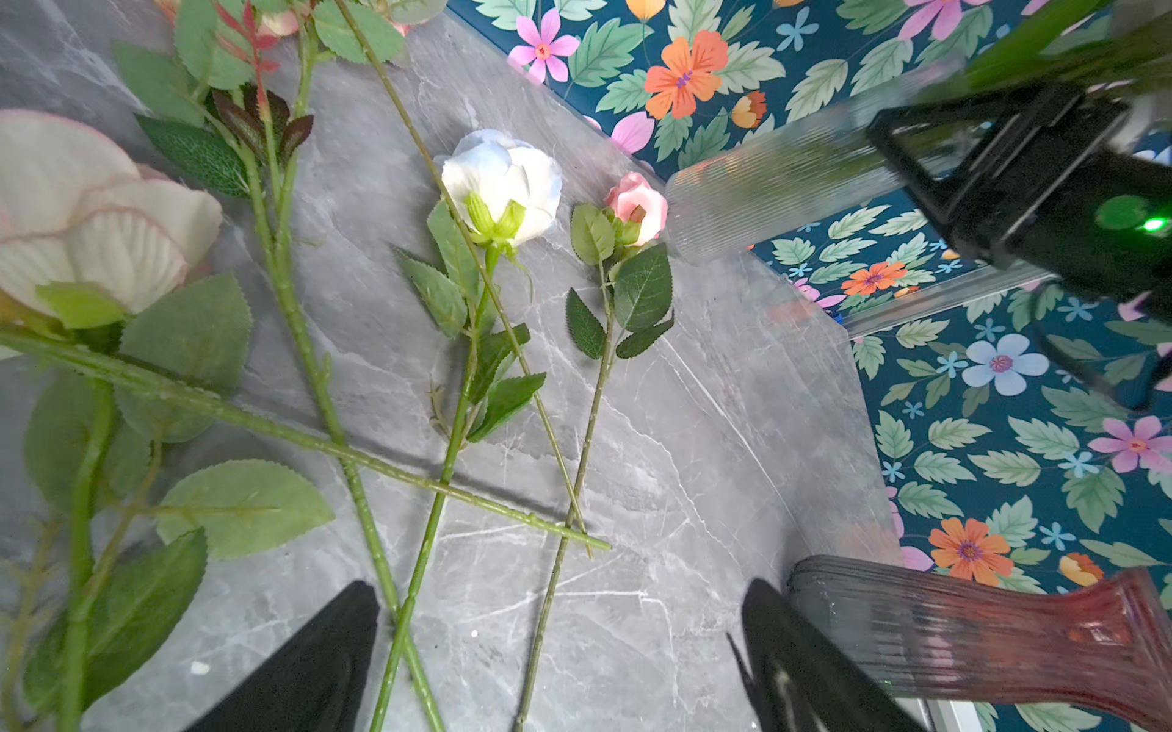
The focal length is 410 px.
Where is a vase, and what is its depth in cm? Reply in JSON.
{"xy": [942, 636], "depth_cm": 31.8}
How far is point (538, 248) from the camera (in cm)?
31.0
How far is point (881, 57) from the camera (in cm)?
36.7
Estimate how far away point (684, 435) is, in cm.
36.1
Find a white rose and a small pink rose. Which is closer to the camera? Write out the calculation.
White rose: pixel (494, 166), depth: about 23.0 cm
Small pink rose: pixel (632, 194), depth: about 33.4 cm
Depths: 23.0 < 33.4
Answer: white rose
